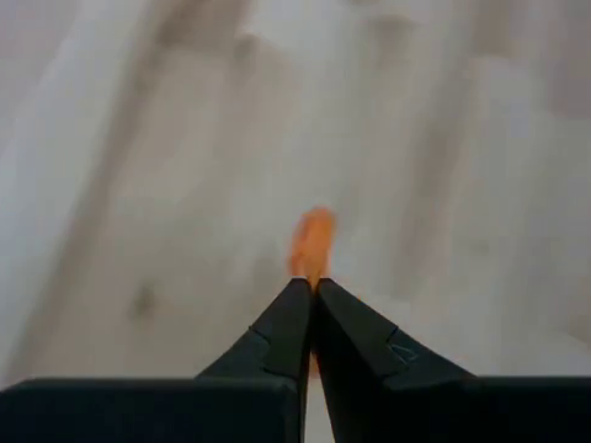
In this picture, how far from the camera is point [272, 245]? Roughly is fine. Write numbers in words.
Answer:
Twenty centimetres
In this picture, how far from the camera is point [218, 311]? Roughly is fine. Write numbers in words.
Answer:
Twenty centimetres
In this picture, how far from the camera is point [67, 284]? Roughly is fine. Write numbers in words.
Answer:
Nineteen centimetres
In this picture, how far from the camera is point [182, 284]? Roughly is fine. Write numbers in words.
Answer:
Nineteen centimetres
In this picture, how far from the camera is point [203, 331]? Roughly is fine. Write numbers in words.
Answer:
Nineteen centimetres
